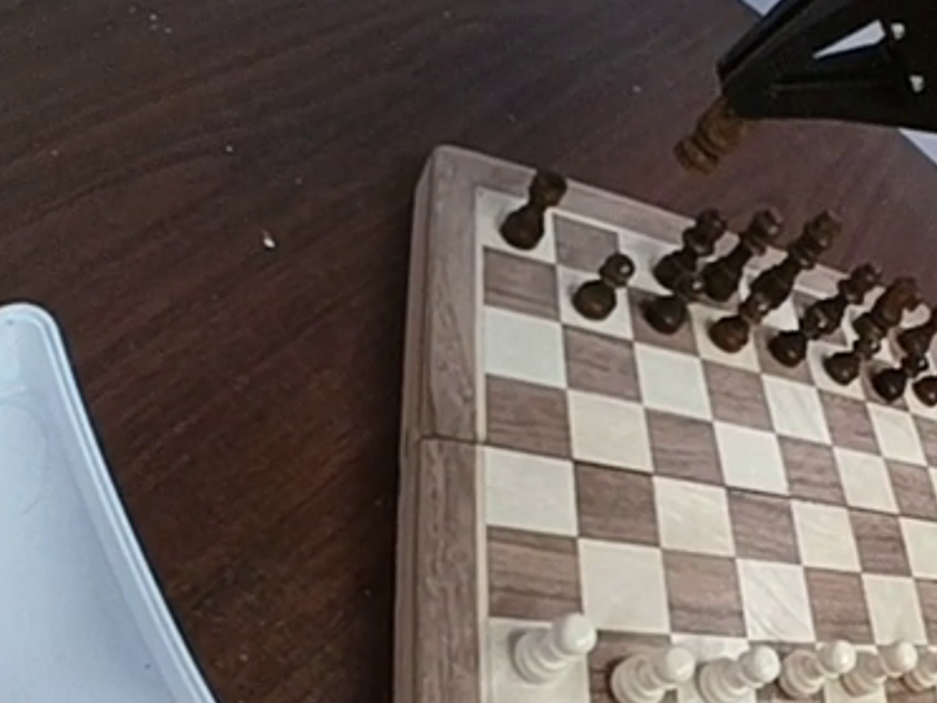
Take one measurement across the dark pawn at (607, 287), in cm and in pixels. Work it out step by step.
Physical span ~ 2.8 cm
Endpoints: (581, 314), (631, 264)
Span in the image = sqrt((631 - 581)**2 + (314 - 264)**2) = 71 px
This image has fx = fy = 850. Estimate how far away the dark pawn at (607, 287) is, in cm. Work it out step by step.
Depth = focal length * physical span / span in the image = 850 * 2.8 / 71 = 33.5 cm
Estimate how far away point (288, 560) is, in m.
0.245
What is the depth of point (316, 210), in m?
0.320
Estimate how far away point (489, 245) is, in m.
0.317
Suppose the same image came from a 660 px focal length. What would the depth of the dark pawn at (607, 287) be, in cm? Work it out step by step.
Depth = focal length * physical span / span in the image = 660 * 2.8 / 71 = 26.0 cm
